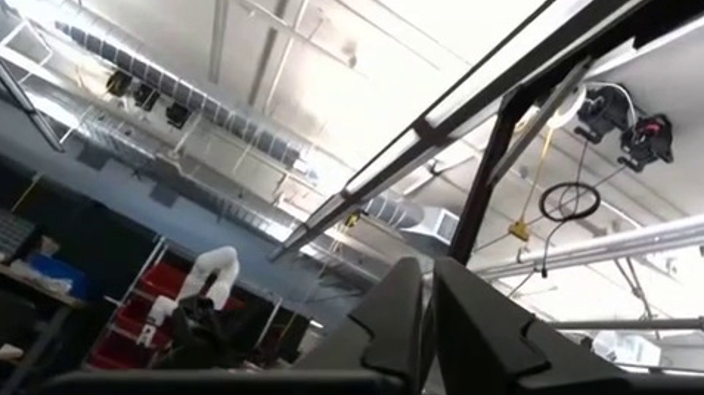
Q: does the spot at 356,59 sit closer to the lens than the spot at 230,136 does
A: yes
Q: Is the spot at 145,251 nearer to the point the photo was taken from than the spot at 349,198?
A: no
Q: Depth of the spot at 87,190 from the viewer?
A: approximately 4.70 m
